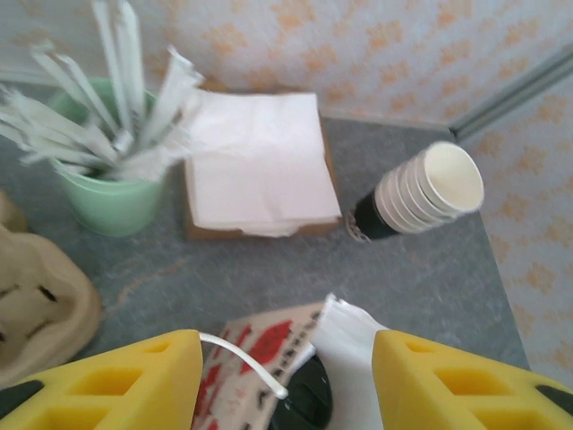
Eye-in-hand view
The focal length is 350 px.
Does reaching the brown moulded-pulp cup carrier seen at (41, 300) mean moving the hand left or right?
Should be left.
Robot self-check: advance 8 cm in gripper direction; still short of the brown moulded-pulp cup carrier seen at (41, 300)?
Yep.
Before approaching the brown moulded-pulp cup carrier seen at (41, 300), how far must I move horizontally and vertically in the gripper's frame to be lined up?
The gripper should go 21.9 cm to the left and 13.2 cm down.
